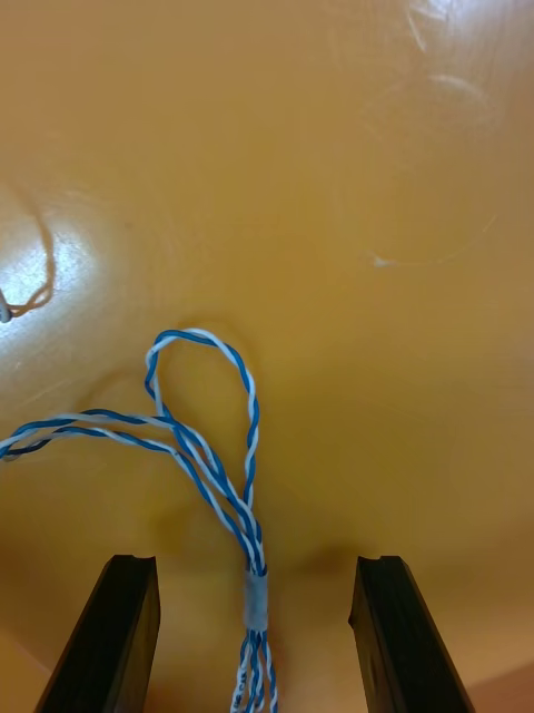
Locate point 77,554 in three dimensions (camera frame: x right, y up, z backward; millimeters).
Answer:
(-47, -51, -113)

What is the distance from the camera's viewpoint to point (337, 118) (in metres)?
0.078

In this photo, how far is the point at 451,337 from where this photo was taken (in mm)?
90

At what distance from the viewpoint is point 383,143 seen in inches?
3.10

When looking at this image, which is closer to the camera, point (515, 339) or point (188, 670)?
point (515, 339)

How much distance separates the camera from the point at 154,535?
11.0 centimetres

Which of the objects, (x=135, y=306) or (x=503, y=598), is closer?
(x=135, y=306)

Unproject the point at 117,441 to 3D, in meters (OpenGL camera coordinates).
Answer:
(-0.032, -0.020, -0.101)

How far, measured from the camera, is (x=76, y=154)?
0.081 m

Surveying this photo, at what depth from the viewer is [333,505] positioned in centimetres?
10.5

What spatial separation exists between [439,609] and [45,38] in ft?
0.508

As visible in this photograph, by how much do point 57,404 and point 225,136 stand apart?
0.067 metres

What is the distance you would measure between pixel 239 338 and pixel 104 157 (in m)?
0.043

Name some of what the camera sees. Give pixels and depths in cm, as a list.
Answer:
- yellow bin (334, 167): 8.0 cm

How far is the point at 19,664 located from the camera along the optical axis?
0.123 metres

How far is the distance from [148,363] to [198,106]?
0.164 ft

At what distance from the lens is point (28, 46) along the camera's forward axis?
0.247 ft
